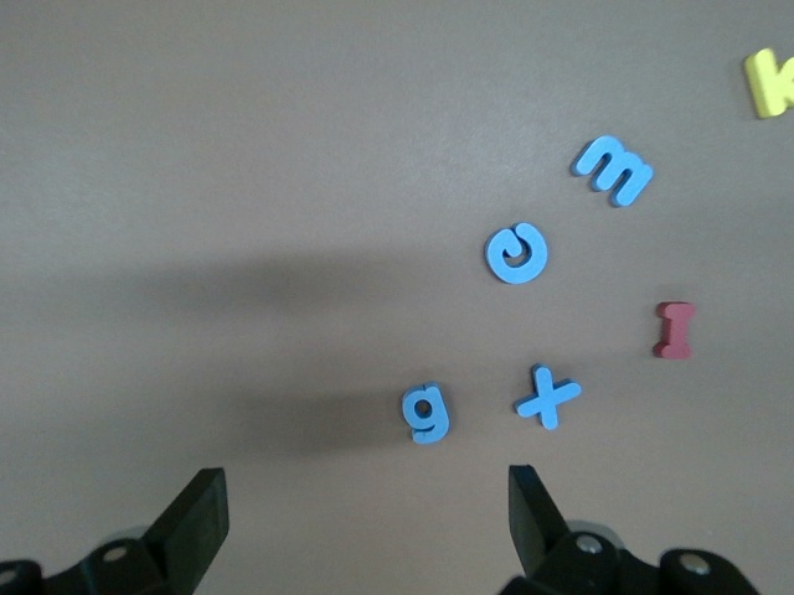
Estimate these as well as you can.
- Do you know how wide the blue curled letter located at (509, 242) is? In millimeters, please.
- 31 millimeters
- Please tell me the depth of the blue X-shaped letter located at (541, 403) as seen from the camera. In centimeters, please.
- 27.1 centimeters
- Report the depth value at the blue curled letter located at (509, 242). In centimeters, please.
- 25.6 centimeters
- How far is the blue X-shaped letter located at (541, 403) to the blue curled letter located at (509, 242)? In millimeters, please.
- 93 millimeters
